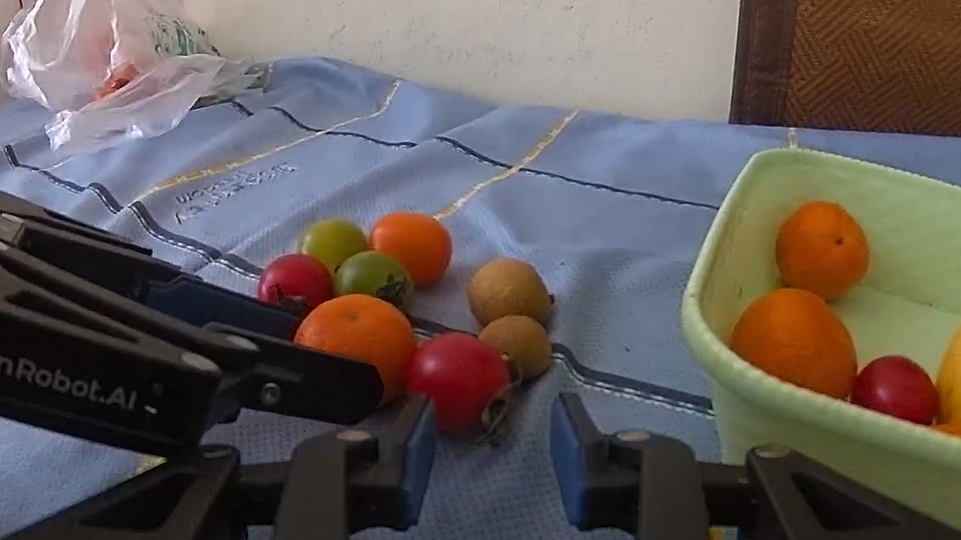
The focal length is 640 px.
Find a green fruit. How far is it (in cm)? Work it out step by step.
Location: (374, 274)
Edge pixels: (337, 268), (412, 286)
Apparent size = sqrt((412 - 337)^2 + (286 - 268)^2) = 77 px
Actual size ≈ 2.7 cm
Distance from the camera = focal length * actual size / apparent size = 640 * 2.7 / 77 = 22.4 cm
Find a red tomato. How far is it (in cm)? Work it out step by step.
Location: (454, 371)
Edge pixels: (412, 360), (499, 404)
Apparent size = sqrt((499 - 412)^2 + (404 - 360)^2) = 97 px
Actual size ≈ 2.7 cm
Distance from the camera = focal length * actual size / apparent size = 640 * 2.7 / 97 = 17.8 cm
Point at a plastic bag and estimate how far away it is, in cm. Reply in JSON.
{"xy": [103, 50], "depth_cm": 41.1}
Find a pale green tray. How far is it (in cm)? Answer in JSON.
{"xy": [948, 247], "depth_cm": 21.8}
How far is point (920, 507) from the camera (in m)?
0.113
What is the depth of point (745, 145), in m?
0.355
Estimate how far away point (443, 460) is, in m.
0.169
